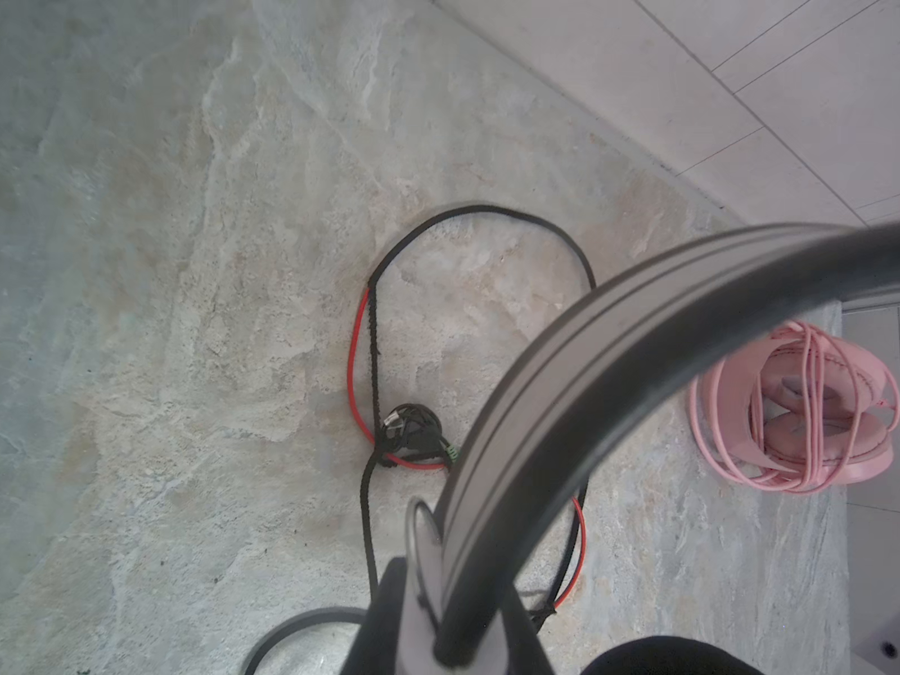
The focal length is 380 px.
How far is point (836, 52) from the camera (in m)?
0.309
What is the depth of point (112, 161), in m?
0.193
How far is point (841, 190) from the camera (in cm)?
44.5
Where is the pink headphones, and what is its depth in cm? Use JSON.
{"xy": [821, 446], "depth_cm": 38.4}
